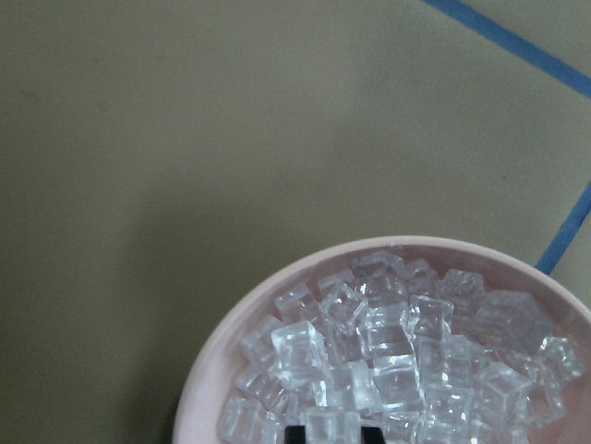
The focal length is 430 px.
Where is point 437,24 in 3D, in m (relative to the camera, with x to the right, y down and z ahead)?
(0.084, -0.117, 0.254)

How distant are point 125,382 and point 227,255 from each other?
0.367 ft

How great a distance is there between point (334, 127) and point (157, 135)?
0.367 feet

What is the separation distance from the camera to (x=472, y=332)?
0.698ft

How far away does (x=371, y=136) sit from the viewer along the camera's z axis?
0.861 ft

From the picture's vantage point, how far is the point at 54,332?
0.286 meters

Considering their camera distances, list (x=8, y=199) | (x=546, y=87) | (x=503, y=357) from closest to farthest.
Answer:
(x=503, y=357) → (x=546, y=87) → (x=8, y=199)

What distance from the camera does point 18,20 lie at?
10.57 inches

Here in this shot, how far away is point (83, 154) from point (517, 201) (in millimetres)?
274

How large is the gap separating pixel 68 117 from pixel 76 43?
0.046 m

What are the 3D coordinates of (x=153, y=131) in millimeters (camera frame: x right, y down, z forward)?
(-90, -56, 270)

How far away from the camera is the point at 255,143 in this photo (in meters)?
0.267

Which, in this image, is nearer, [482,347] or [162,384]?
[482,347]

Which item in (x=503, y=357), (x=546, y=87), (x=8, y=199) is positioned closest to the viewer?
(x=503, y=357)

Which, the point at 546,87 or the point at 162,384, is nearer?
the point at 546,87

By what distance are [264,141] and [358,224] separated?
7.9 cm

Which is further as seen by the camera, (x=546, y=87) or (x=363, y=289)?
(x=546, y=87)

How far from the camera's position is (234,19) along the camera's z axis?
0.261 meters

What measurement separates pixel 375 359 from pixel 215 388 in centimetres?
8.3

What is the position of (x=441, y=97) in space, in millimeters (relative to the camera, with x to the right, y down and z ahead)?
(88, -74, 258)

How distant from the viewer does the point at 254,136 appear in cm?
26.7

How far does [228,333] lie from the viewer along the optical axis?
0.635 ft

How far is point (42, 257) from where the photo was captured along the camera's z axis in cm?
28.2
